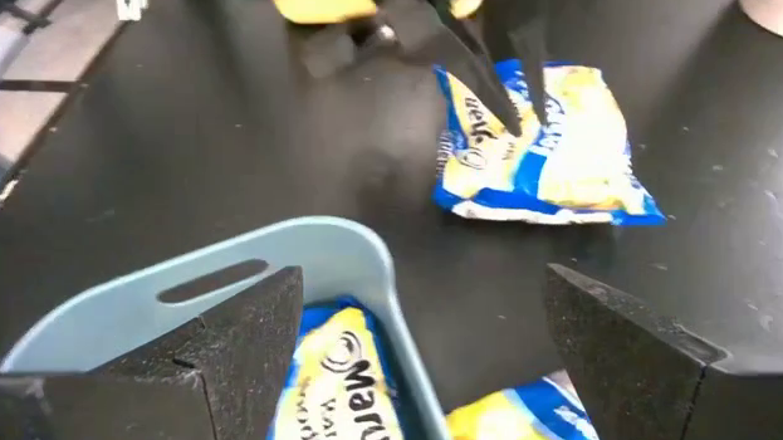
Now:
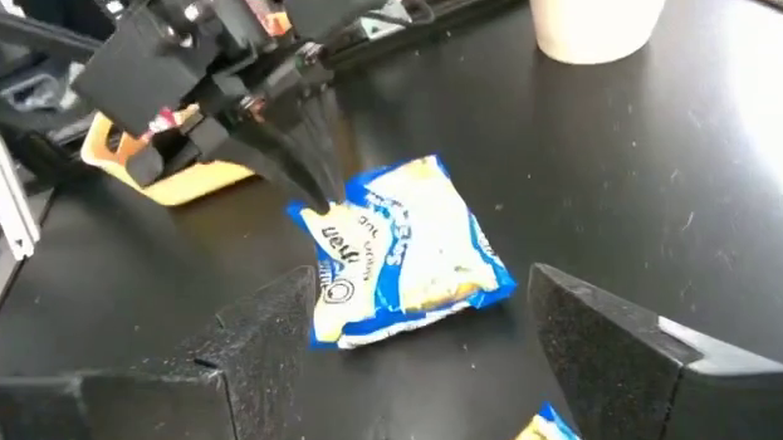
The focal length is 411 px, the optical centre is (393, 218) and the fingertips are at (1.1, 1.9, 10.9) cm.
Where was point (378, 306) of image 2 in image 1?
[517, 185]
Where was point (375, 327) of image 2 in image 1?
[503, 204]
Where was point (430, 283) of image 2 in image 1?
[573, 185]
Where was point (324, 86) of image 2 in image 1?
out of view
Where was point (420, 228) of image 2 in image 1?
[572, 130]
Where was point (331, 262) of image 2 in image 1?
[460, 134]
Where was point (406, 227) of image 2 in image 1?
[558, 125]
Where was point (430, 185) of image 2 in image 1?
[592, 93]
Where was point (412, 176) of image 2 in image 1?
[575, 80]
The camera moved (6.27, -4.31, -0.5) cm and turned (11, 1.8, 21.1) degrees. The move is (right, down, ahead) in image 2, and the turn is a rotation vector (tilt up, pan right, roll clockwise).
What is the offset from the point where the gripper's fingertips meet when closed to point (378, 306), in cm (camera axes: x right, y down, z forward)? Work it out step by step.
In image 1: (517, 185)
Lens distortion: small
With the camera's turn undone = (517, 185) rotated by (-11, -1.8, -21.1) degrees = (497, 223)
Shift in x = 497 - 378 = 119 px
Pixels from centre = 497 - 393 = 104 px
Depth = (focal length × move right - pixels from centre × move ahead) / shift = (411 × 6.27 - 104 × (-0.5)) / 119 = (2576.97 - (-52)) / 119 = 2628.97 / 119 = 22.1 cm
Right of the camera = (x - centre x) × depth / focal length = (378 - 393) × 22.1 / 411 = -0.8 cm
Down from the camera = (y - centre y) × depth / focal length = (306 - 218) × 22.1 / 411 = 4.7 cm
From the fingertips = (right, down, depth) - fingertips = (-0.8, 4.7, 22.1) - (1.1, 1.9, 10.9) = (-1.9, 2.8, 11.2) cm
Would closing now pinch that exact spot? no
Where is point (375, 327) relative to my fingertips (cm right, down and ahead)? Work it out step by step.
In image 1: (503, 204)
Lens distortion: small
With the camera's turn undone = (503, 204) rotated by (-11, -1.8, -21.1) degrees = (492, 245)
Shift in x = 492 - 375 = 117 px
Pixels from centre = 492 - 393 = 99 px
Depth = (focal length × move right - pixels from centre × move ahead) / shift = (411 × 6.27 - 99 × (-0.5)) / 117 = (2576.97 - (-49.5)) / 117 = 2626.47 / 117 = 22.4 cm
Right of the camera = (x - centre x) × depth / focal length = (375 - 393) × 22.4 / 411 = -1.0 cm
Down from the camera = (y - centre y) × depth / focal length = (327 - 218) × 22.4 / 411 = 5.9 cm
From the fingertips = (right, down, depth) - fingertips = (-1.0, 5.9, 22.4) - (1.1, 1.9, 10.9) = (-2.1, 4.0, 11.5) cm
Would closing now pinch that exact spot? no
